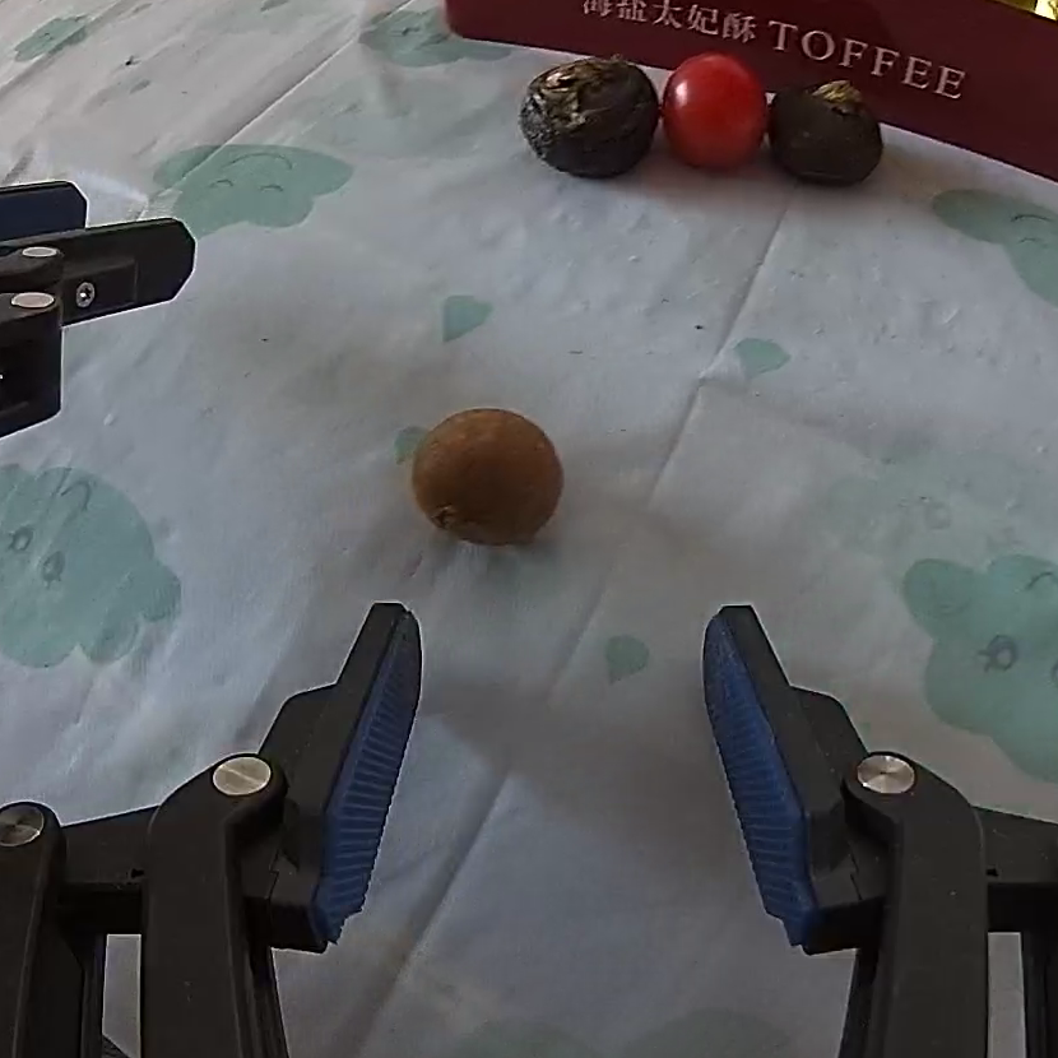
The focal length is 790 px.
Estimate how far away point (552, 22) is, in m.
0.238
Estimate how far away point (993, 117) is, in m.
0.198
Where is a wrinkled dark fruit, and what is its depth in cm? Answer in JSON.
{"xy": [589, 114], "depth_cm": 18.9}
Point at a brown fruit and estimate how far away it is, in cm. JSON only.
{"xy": [483, 476], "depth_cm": 12.7}
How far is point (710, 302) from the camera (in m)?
0.174
